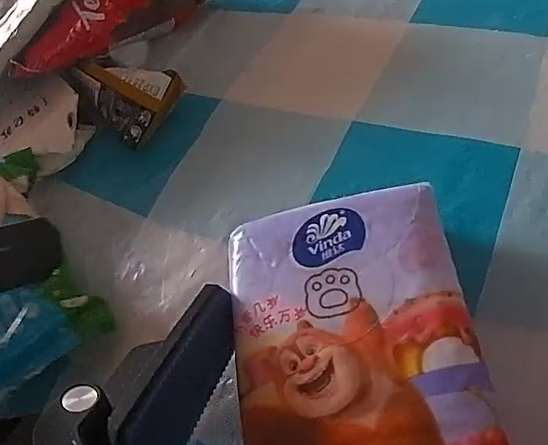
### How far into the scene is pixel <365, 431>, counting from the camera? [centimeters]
about 9.2 centimeters

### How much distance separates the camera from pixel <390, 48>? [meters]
about 0.183 meters

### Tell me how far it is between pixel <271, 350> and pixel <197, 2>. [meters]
about 0.183 meters

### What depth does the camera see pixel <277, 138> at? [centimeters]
about 17.7 centimeters

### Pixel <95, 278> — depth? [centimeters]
about 17.2 centimeters

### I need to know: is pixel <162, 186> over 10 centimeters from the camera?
yes

